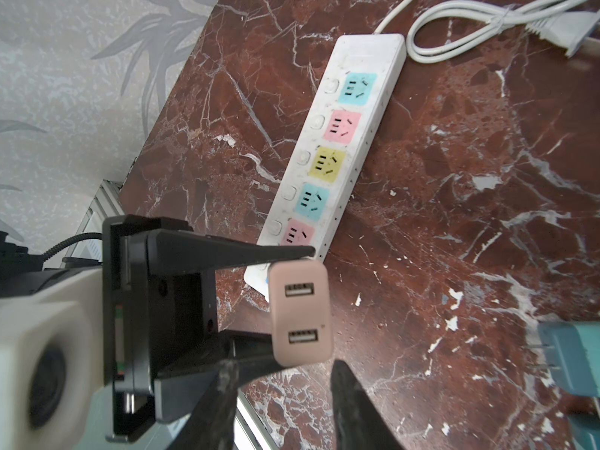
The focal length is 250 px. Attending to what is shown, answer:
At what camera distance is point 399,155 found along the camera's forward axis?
28.5cm

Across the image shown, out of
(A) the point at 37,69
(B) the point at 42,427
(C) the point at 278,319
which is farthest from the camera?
(A) the point at 37,69

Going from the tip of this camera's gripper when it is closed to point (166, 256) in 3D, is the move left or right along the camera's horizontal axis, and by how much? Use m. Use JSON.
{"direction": "left", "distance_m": 0.055}

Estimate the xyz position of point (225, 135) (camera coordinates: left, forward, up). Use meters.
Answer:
(0.124, 0.411, 0.137)

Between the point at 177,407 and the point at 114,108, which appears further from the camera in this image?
the point at 114,108

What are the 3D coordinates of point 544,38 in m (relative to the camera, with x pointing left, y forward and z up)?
(-0.214, 0.243, 0.154)

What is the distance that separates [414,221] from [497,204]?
2.62 inches

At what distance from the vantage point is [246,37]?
1.413 ft

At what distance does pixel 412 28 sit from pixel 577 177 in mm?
205

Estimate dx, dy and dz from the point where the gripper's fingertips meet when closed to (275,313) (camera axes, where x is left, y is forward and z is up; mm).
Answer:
(2, 13, 16)

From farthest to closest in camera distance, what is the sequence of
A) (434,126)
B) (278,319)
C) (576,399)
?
(434,126) > (576,399) > (278,319)

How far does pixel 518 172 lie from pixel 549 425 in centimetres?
18.6

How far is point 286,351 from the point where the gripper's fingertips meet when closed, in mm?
12

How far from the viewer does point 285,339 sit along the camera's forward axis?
4.16 inches

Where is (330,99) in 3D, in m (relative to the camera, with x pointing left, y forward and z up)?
(-0.033, 0.300, 0.137)

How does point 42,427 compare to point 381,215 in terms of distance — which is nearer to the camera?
point 42,427

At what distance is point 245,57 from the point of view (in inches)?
16.67

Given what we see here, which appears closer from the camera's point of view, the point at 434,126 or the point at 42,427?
the point at 42,427

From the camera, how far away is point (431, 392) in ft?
0.774

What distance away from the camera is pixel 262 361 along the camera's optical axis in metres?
0.120

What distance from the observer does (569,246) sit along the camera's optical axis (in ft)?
0.712

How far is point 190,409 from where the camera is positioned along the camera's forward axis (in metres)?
0.110

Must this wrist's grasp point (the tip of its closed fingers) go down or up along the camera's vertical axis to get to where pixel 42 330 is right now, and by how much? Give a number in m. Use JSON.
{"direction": "up", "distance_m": 0.025}

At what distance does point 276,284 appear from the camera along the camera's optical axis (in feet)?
0.354

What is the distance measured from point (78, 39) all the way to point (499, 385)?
0.745 metres

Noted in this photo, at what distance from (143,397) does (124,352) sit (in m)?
0.025

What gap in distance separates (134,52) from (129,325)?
0.600 meters
